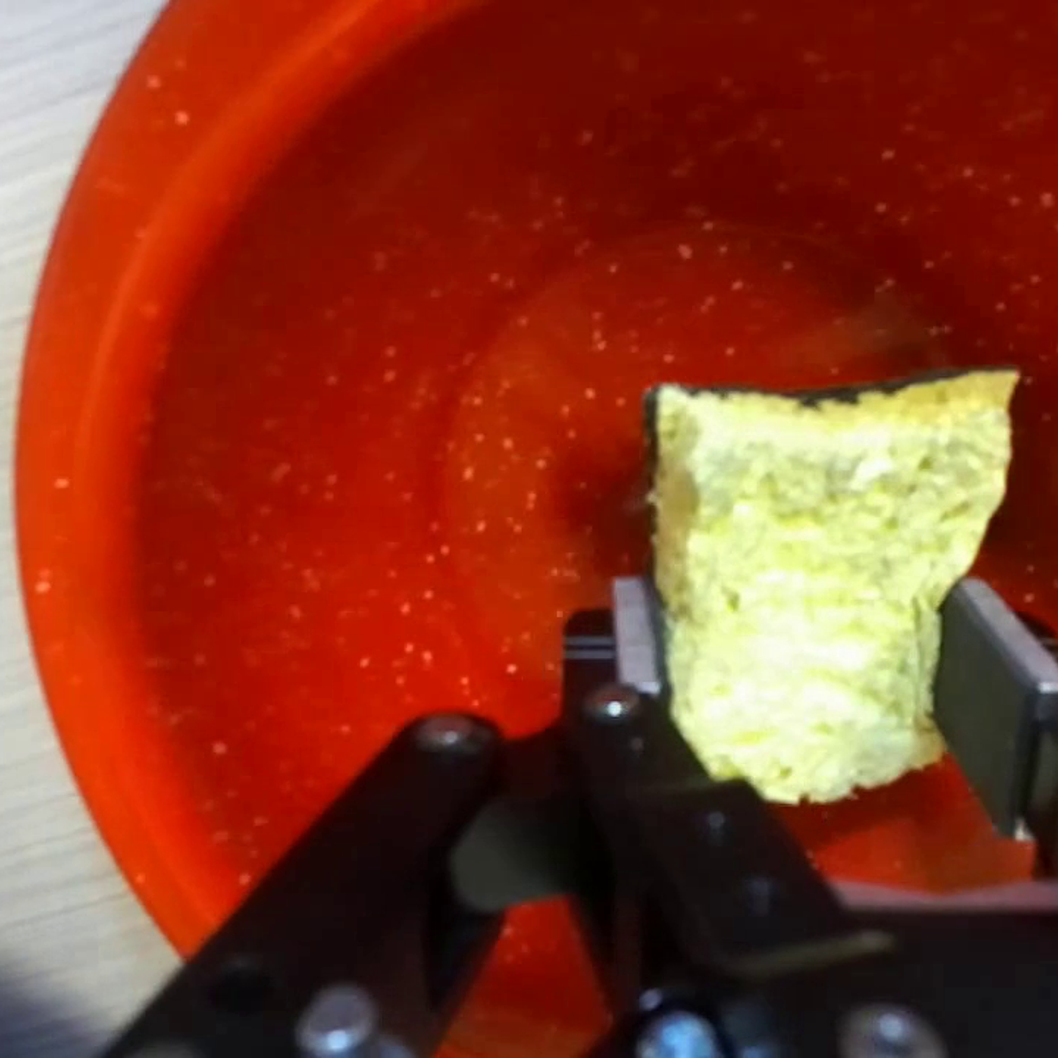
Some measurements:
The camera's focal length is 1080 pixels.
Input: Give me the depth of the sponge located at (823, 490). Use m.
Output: Somewhere near 0.145 metres.
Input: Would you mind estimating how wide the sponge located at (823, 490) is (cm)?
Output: My estimate is 4.2 centimetres.
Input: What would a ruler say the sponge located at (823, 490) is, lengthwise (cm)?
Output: Estimated 6.0 centimetres.
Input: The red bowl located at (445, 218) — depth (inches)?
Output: Estimated at 6.2 inches.
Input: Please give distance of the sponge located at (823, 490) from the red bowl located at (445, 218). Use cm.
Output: About 6.7 centimetres, straight-line.
